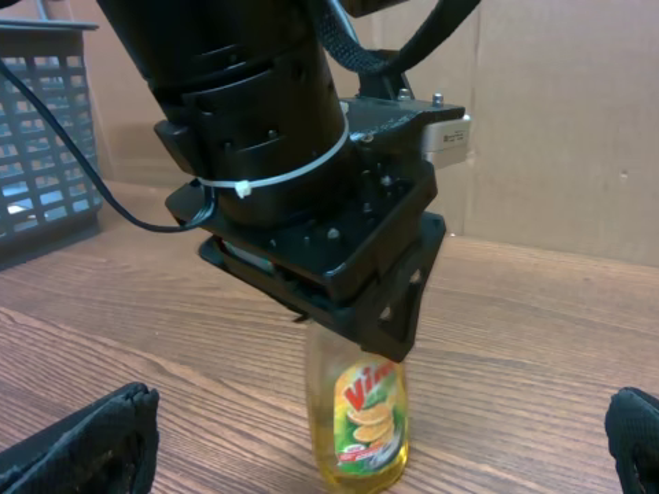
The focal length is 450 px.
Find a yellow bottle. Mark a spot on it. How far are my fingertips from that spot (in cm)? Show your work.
Where the fingertips would meet: pixel (394, 408), depth ≈ 9.5 cm
Yellow bottle: pixel (354, 382), depth ≈ 23.3 cm
Ahead = object depth − fingertip depth = 23.3 − 9.5 = 13.8 cm
Right of the fingertips ≈ -2.1 cm
Down from the fingertips ≈ 3.7 cm
Straight-line distance = √(ahead² + right² + down²) = √(13.8² + (-2.1)² + 3.7²) = 14.4 cm
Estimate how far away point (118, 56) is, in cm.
81.2
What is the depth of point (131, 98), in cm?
83.8
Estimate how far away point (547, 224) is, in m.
0.601
